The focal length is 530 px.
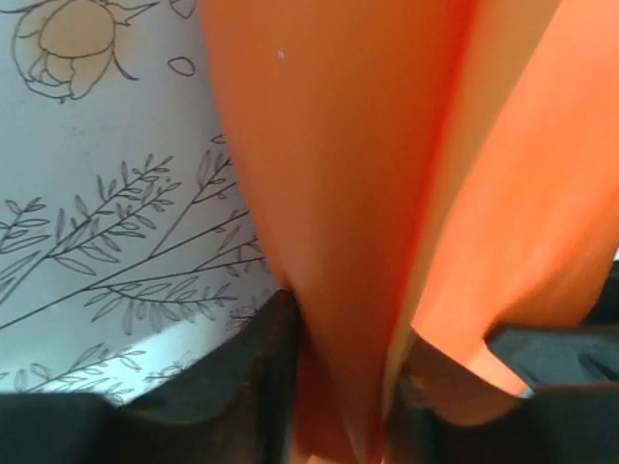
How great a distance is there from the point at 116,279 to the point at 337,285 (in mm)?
51

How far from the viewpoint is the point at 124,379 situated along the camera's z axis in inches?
5.38

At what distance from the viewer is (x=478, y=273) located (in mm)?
181

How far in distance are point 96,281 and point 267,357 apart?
4.8cm

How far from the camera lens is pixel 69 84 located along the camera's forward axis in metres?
0.10

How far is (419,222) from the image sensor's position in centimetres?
11.2

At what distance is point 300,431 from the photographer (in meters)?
0.14

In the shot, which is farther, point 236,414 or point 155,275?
point 155,275

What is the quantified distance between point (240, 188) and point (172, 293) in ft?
0.10

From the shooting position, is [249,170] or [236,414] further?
[249,170]

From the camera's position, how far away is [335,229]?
0.376ft

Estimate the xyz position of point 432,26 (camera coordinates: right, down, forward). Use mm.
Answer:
(24, -39, 100)

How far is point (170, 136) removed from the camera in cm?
11.5

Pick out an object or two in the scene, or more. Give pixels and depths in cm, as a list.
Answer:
- paper (347, 116): 10.6 cm

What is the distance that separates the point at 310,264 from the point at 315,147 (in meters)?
0.03

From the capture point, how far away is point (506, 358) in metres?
0.20

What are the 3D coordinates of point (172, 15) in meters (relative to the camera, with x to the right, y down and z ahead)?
(-0.027, -0.042, 0.104)
